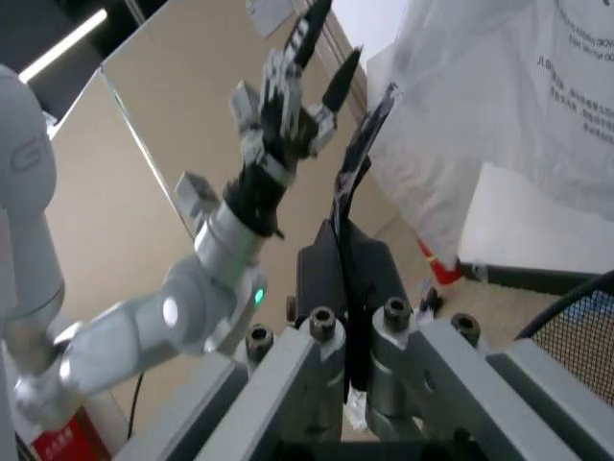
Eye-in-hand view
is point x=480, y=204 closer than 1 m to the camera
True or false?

true

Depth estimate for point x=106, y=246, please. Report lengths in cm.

approx. 224.1 cm

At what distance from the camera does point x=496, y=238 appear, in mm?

approx. 796 mm

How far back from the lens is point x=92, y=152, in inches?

approx. 86.4 in

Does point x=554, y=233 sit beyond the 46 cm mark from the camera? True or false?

true

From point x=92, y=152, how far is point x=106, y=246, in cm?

approx. 50.8 cm

